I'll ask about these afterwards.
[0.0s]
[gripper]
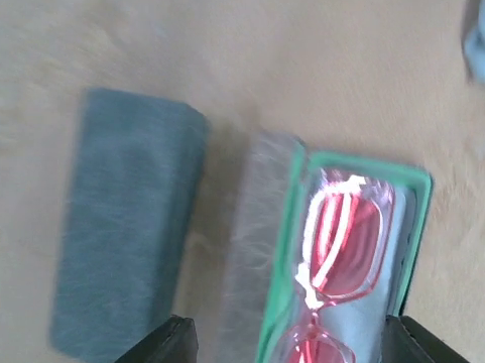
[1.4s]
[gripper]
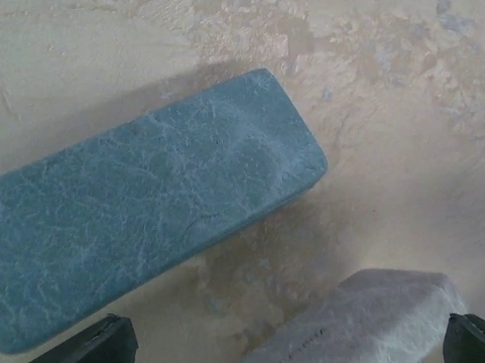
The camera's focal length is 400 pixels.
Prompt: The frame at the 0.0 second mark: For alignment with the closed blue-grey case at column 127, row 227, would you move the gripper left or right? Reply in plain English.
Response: Left, as far as I can tell.

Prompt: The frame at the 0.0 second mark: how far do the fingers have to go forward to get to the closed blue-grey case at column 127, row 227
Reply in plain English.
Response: 12 centimeters.

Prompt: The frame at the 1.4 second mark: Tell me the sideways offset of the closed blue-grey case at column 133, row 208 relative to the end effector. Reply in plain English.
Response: Best guess: 7 centimeters left.

